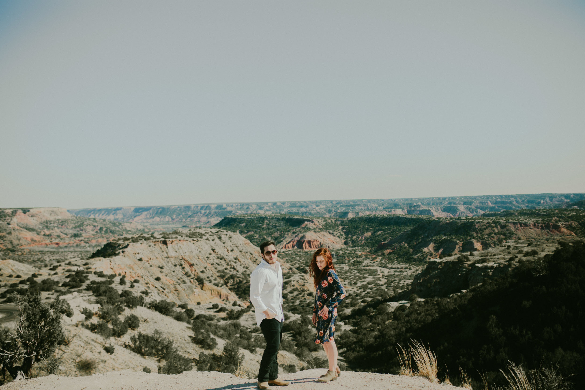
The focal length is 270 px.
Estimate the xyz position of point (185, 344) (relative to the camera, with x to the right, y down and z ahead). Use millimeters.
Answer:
(-5461, 7587, 13633)

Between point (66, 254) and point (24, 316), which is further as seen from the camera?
point (66, 254)

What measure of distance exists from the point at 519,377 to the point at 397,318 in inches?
603

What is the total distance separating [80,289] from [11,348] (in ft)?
36.9

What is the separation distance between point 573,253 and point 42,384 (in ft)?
62.2

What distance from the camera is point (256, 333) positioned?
18641mm

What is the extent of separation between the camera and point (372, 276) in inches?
1852

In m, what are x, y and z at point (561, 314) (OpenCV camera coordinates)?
(9.20, 4.07, 9.16)

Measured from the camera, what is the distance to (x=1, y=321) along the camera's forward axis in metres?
10.6

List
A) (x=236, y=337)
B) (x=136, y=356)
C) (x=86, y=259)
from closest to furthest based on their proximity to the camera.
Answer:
(x=136, y=356), (x=236, y=337), (x=86, y=259)

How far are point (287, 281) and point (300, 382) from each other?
35.2 meters

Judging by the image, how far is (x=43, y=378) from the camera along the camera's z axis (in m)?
6.44

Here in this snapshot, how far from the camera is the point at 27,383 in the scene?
611 cm

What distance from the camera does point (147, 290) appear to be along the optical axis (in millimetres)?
21203

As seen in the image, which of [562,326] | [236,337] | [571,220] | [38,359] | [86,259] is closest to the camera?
[38,359]

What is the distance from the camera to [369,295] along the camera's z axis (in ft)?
107

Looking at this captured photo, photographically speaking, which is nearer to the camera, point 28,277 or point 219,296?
point 28,277

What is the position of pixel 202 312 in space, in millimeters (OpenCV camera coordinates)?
(-7334, 9526, 21719)

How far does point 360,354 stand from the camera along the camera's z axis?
618 inches

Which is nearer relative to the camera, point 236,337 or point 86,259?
point 236,337

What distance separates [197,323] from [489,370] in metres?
15.0

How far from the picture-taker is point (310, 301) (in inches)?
1252

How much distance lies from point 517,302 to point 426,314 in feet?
18.7
